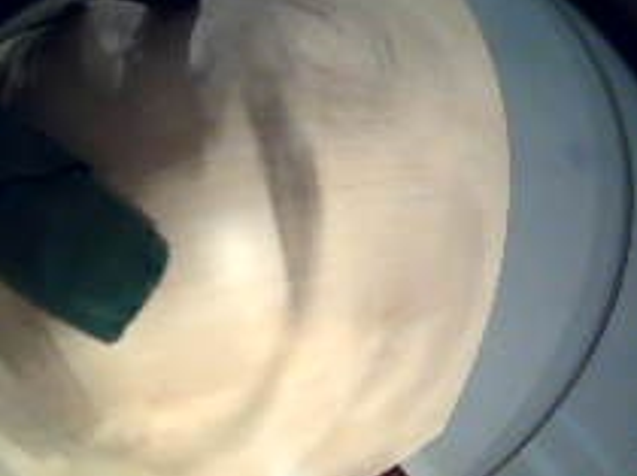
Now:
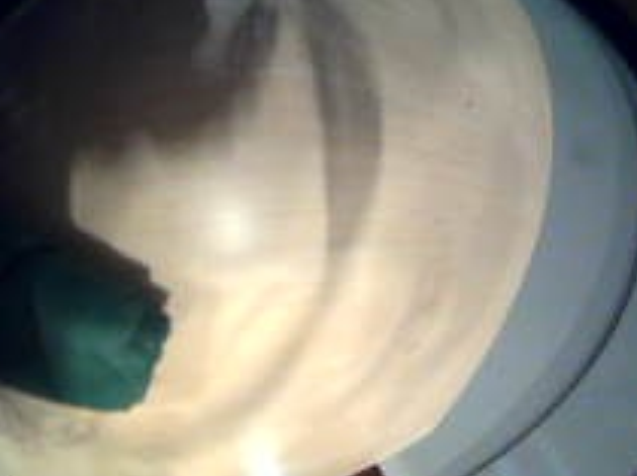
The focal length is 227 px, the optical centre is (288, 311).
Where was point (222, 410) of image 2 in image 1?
[233, 424]
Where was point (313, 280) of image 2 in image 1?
[291, 309]
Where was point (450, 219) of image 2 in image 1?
[410, 235]
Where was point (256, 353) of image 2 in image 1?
[253, 373]
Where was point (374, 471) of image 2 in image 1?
[397, 473]
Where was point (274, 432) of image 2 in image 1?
[282, 441]
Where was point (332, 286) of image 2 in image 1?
[307, 312]
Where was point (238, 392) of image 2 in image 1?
[243, 407]
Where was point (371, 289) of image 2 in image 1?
[344, 309]
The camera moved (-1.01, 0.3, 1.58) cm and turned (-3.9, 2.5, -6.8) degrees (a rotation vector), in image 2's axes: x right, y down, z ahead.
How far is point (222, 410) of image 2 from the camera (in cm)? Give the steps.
Same point in image 1: (233, 424)
Lens distortion: too large to triangulate
Depth by eye ≈ 8.7 cm
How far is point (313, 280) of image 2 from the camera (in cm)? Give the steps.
Same point in image 1: (291, 309)
Lens distortion: small
Corrected for the turn = (291, 309) rotated by (3.9, -2.5, 6.8) degrees = (282, 293)
Disparity in x = 282 - 313 = -31 px
Pixels from centre = 282 - 288 = -6 px
Depth = (focal length * move right - pixels from centre * move ahead) / disparity = (227 * (-1.01) - (-6) * 1.58) / (-31) = (-229.27 - (-9.48)) / (-31) = -219.79 / (-31) = 7.1 cm
